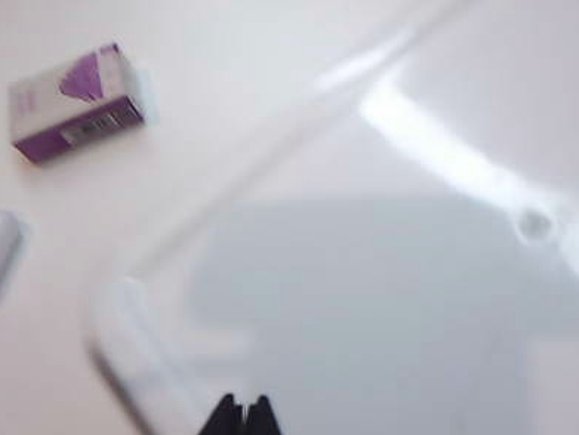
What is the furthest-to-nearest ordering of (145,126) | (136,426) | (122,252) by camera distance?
(145,126)
(122,252)
(136,426)

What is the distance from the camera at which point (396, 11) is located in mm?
415

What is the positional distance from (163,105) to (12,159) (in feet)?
0.339

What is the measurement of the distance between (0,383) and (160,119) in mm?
173

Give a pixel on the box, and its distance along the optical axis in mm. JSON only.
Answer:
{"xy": [74, 101], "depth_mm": 410}

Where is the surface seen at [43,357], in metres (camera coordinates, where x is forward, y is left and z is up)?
(0.348, 0.122, -0.069)

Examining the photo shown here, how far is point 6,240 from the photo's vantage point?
0.383 metres

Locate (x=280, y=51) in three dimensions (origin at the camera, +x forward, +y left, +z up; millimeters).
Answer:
(424, 6, 107)

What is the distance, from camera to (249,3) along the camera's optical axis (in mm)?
460

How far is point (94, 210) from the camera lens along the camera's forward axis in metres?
0.393

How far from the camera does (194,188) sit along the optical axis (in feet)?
1.240

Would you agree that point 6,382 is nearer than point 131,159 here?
Yes

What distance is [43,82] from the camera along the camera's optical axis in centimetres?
42.8

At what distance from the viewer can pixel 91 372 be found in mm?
336

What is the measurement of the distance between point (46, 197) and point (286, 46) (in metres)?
0.174

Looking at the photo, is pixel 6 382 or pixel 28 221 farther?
pixel 28 221

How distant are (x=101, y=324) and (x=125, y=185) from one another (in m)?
0.087

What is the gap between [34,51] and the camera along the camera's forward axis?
49.9cm
